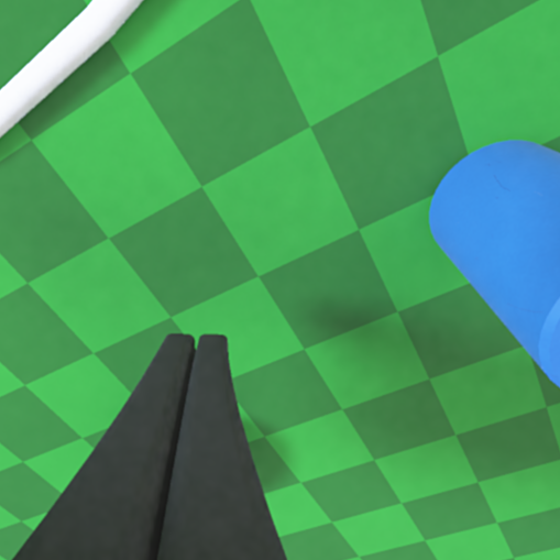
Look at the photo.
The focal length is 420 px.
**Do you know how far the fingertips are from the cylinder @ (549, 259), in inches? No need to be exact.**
approx 3 in

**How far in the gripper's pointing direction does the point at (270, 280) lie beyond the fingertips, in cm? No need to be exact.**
Looks like 3 cm.

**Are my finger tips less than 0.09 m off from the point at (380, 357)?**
yes

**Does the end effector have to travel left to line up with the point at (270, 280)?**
no

